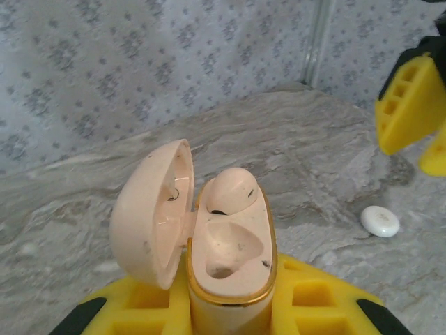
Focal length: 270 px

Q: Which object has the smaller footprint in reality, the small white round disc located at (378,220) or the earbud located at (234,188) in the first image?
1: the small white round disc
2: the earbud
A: 2
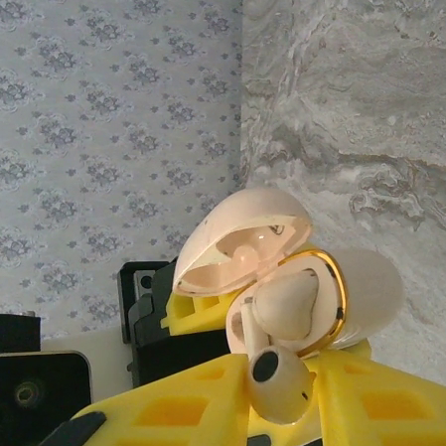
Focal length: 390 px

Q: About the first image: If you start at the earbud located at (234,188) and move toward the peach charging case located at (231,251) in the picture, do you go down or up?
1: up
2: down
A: 2
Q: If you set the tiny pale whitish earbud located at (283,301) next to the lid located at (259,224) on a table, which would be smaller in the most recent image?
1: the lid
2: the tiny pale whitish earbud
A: 2
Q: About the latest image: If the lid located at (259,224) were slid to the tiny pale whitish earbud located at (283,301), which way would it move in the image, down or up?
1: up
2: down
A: 2
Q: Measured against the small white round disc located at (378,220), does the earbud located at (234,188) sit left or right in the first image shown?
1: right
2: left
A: 2
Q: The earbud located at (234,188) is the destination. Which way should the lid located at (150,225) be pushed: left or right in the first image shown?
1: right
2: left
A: 1
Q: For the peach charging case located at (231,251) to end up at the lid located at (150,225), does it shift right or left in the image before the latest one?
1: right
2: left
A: 2
